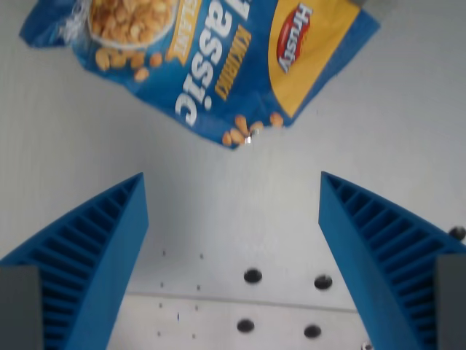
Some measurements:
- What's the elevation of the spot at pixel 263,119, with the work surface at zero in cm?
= 3.2
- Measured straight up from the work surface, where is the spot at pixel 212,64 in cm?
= 1.6
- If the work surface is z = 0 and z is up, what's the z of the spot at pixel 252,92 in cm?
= 2.8
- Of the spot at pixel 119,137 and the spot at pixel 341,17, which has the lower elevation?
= spot at pixel 119,137
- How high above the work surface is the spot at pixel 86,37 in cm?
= 2.1
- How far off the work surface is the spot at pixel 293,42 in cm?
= 2.7
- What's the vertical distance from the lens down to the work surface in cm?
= 36.1
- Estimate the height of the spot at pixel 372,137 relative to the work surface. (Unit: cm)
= 0.0
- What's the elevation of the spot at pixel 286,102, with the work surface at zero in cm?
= 3.4
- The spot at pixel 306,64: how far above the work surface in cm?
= 3.3
